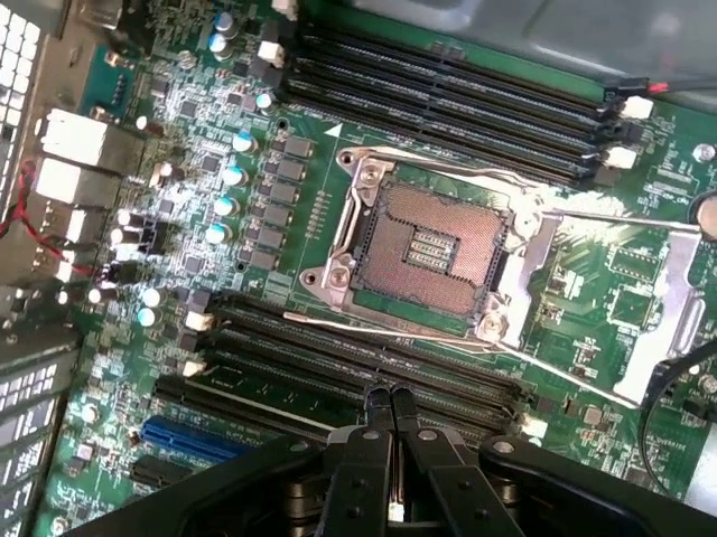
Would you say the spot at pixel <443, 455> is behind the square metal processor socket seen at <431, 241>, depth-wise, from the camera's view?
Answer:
no
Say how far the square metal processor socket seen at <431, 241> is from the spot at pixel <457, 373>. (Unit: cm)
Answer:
They're about 5.9 centimetres apart.
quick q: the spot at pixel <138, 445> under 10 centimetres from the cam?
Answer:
no
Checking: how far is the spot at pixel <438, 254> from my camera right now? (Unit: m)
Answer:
It's about 0.194 metres away.
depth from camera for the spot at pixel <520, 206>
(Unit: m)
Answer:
Looks like 0.192 metres.
